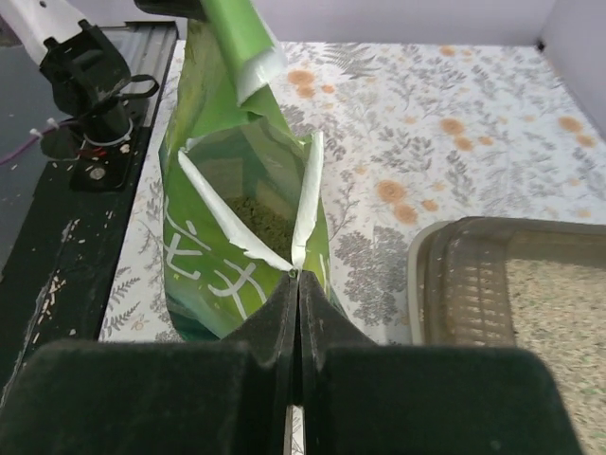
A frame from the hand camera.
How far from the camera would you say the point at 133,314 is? 15.3 inches.
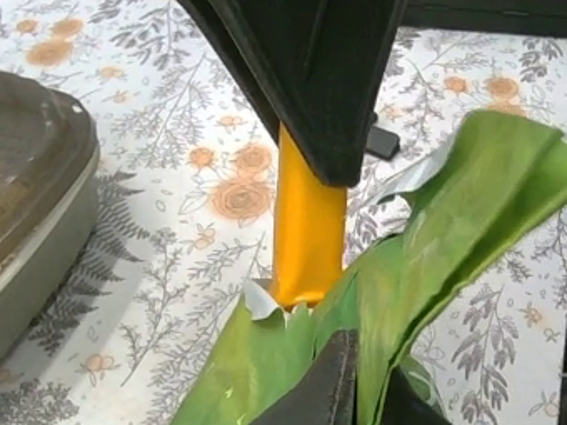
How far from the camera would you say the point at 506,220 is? 3.8 inches.
